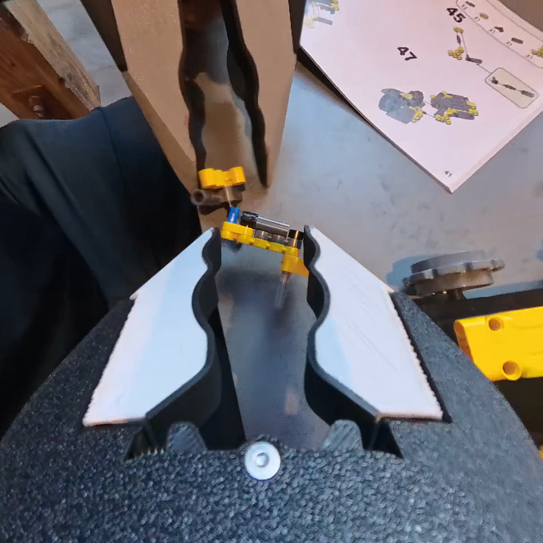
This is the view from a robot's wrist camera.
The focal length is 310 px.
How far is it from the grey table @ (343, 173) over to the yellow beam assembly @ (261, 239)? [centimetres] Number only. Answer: 7.1
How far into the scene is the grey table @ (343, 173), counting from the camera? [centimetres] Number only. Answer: 18.0
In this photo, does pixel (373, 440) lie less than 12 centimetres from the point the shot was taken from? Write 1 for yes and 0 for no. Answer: 1
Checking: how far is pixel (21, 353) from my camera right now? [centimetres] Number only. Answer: 17.6
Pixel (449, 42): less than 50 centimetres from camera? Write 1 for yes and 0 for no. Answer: 1
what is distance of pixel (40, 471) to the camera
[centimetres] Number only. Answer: 5.4
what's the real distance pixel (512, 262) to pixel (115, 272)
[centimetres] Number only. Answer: 29.7
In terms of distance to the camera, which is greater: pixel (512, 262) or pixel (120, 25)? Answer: pixel (512, 262)
